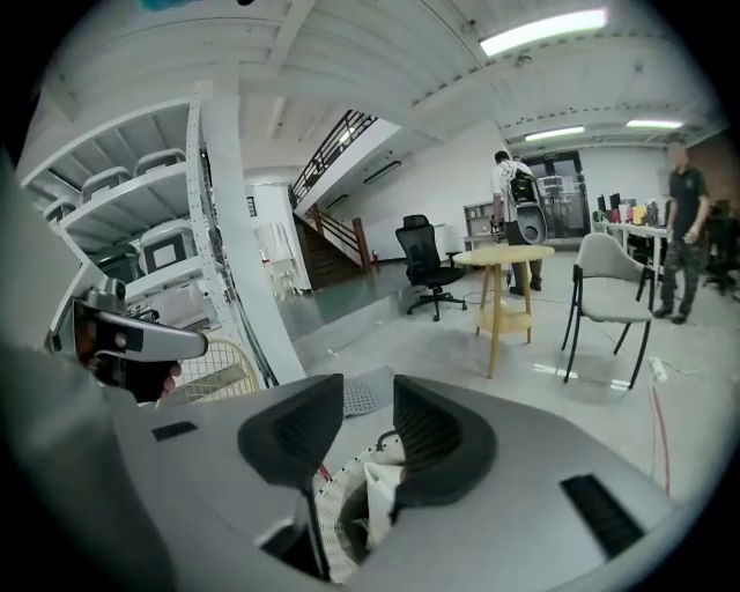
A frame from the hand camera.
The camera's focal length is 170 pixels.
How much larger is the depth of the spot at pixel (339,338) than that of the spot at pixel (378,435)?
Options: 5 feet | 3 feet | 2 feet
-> 3 feet
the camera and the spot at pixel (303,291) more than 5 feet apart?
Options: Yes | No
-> Yes
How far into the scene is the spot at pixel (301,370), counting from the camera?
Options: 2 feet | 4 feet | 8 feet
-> 4 feet
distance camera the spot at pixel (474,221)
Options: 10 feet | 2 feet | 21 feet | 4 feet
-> 10 feet
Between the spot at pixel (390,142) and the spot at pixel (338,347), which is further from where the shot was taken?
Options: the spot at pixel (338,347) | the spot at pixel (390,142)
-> the spot at pixel (390,142)
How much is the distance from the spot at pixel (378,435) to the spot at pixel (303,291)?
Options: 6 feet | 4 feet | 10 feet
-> 10 feet
